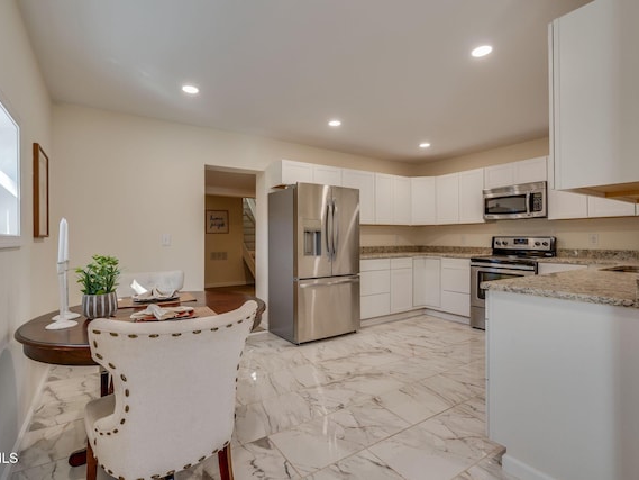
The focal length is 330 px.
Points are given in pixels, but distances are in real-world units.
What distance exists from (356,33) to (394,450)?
2441 mm

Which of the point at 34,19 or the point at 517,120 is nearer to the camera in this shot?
the point at 34,19

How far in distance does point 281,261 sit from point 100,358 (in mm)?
2739

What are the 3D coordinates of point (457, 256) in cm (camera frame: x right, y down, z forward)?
(187, 23, 455)

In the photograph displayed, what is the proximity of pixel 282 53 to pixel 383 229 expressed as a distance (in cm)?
350

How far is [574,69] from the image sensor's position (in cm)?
146

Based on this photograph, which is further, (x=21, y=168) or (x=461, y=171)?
(x=461, y=171)

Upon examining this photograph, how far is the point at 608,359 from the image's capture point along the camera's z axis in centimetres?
137

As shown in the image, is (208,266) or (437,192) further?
(208,266)

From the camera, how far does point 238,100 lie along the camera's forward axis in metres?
3.04

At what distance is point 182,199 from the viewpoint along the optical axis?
365cm

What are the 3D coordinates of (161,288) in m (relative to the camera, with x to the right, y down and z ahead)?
(-1.15, 0.35, 2.43)

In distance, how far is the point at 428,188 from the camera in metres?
5.10

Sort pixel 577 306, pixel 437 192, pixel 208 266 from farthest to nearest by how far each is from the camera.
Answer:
pixel 208 266 → pixel 437 192 → pixel 577 306

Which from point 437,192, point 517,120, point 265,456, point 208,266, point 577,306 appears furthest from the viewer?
point 208,266

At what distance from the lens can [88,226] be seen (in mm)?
3194

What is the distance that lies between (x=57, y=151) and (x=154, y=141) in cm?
83

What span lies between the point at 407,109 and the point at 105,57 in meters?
2.54

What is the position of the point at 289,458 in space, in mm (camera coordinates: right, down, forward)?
(-161, 1156, 1778)

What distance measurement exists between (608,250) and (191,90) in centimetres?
461

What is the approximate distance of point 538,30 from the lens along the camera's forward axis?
2.05 meters

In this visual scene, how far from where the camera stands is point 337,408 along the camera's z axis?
2.30 metres

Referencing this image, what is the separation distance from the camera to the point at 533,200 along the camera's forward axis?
395 cm
